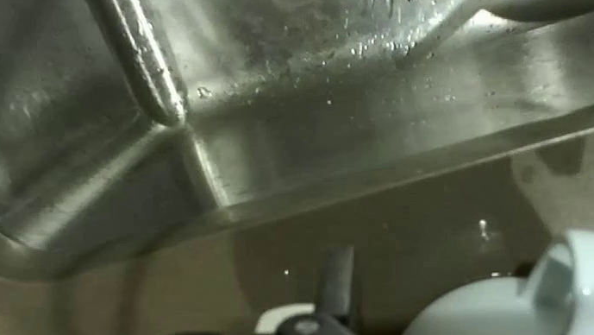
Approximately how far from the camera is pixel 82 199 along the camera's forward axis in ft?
0.892

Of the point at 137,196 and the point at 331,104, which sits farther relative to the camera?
the point at 331,104

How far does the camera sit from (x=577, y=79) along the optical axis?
334 millimetres

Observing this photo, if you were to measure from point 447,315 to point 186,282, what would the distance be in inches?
3.35

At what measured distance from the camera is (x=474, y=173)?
0.185 metres

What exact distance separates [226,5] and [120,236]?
15.4cm

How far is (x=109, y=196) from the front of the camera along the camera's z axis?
28.5 cm

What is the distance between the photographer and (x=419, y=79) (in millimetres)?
353

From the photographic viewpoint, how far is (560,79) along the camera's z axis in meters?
0.336

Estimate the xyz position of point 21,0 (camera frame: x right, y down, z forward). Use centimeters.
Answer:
(-11.8, -7.2, 30.5)

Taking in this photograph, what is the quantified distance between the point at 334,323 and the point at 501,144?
9.8 centimetres

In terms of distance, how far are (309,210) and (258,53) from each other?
0.189m

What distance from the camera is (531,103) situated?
33.9cm

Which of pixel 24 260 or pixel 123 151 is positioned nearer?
pixel 24 260

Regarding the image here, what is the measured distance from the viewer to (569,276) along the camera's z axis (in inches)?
5.53

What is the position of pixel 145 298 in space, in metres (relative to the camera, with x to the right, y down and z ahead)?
(-0.048, 0.043, 0.213)

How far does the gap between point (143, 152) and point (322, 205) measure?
0.532ft

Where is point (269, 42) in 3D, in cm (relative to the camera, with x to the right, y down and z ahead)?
(-1.4, -6.9, 36.6)

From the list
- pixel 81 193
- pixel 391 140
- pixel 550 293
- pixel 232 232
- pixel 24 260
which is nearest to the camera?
pixel 550 293

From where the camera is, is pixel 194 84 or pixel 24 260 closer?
pixel 24 260

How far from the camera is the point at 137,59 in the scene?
36.7 cm

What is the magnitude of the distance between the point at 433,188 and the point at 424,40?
0.599ft

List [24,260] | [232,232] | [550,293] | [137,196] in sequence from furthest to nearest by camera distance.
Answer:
[137,196] > [24,260] > [232,232] > [550,293]
